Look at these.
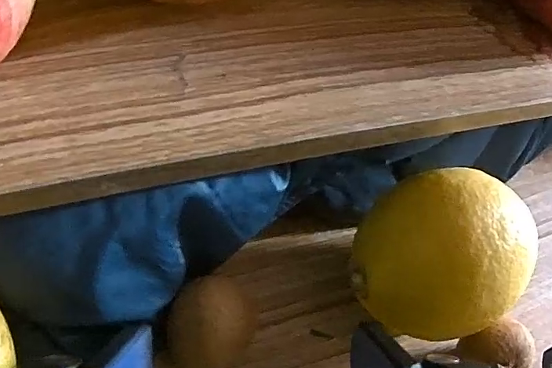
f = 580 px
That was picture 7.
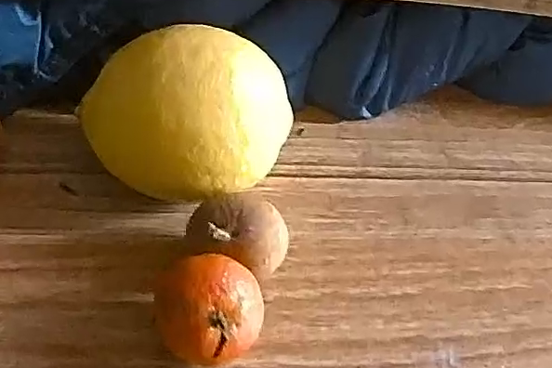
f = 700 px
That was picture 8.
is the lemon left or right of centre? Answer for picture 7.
right
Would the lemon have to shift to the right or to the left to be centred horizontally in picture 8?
right
